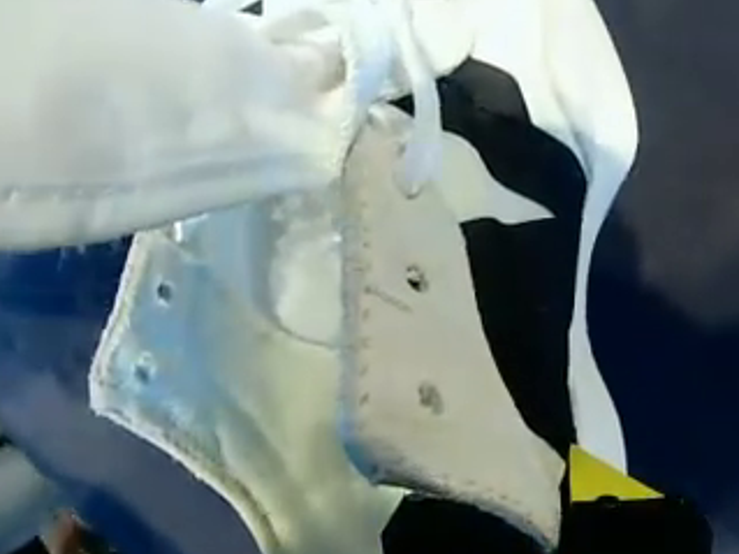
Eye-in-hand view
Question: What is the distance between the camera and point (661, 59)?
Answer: The depth is 0.194m.

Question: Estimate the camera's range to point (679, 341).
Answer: 0.203m from the camera.

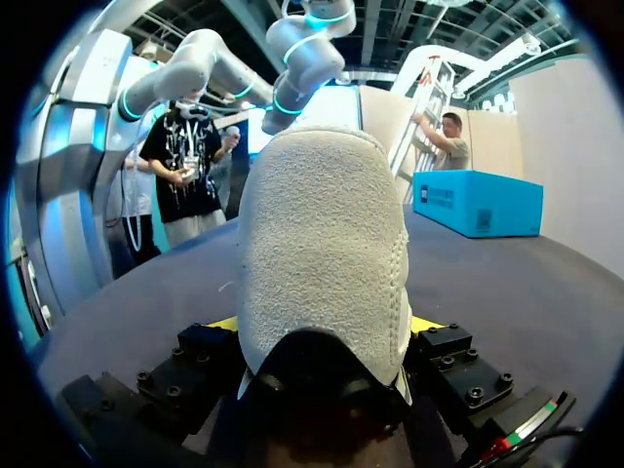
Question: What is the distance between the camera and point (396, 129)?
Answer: The depth is 1.829m.

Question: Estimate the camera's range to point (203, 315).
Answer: 0.160m from the camera.

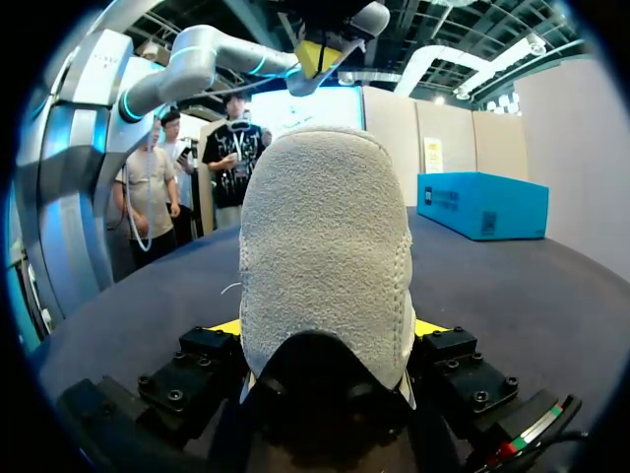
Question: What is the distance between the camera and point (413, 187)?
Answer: The depth is 2.019m.

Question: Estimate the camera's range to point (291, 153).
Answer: 0.076m from the camera.

